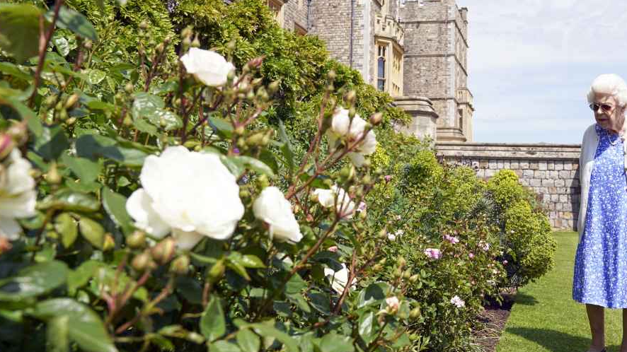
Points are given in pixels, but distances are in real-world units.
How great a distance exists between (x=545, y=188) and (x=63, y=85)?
713 inches

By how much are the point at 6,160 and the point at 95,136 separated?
0.99 feet

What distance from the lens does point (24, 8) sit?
3.06ft

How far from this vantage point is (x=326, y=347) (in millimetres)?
1070

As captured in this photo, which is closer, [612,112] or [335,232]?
[335,232]

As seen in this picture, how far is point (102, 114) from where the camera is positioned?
1310mm

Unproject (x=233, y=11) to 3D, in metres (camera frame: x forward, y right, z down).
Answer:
(7.78, -1.05, -2.16)

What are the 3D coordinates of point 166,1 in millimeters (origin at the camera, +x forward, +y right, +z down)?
(6994, -1731, -2066)

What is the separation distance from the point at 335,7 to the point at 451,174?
1519 cm

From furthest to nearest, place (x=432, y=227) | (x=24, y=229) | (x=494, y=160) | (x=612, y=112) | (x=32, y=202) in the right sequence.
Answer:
(x=494, y=160) → (x=432, y=227) → (x=612, y=112) → (x=24, y=229) → (x=32, y=202)

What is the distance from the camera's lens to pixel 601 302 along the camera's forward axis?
13.2 feet

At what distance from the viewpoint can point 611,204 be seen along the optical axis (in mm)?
4119

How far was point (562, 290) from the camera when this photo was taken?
7.65 m

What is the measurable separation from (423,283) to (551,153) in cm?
1498

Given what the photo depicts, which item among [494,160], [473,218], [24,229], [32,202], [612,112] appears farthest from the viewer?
[494,160]

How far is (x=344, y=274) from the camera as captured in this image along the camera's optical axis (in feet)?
5.00

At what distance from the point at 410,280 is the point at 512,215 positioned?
6.05 meters

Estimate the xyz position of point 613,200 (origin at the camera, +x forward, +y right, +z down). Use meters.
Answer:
(4.11, 2.12, 0.17)

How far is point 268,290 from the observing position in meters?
1.17

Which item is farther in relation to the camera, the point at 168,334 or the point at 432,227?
the point at 432,227

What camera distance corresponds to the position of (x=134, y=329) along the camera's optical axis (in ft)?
4.11

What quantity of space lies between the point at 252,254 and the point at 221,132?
311mm

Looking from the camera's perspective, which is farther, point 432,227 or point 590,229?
point 432,227
